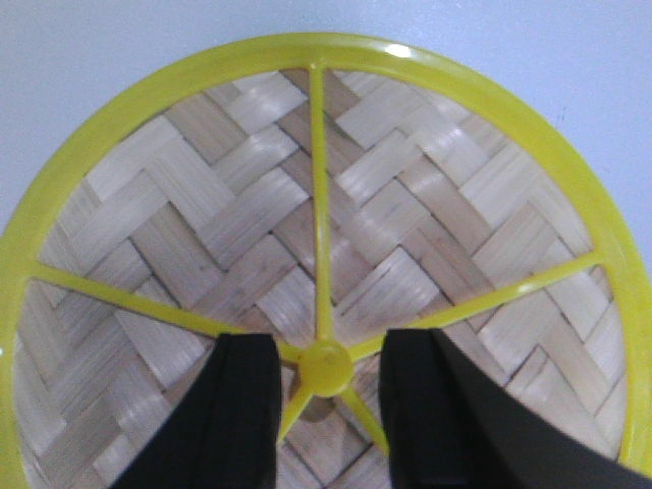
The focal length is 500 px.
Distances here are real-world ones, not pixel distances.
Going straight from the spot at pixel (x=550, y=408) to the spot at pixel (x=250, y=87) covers 166 mm.
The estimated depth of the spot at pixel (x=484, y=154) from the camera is 209 mm.
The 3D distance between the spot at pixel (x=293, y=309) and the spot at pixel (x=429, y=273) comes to 55 mm.
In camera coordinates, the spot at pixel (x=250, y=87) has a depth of 199 mm.
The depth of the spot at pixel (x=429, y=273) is 198 mm.
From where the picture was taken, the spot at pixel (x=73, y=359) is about 179 mm away.
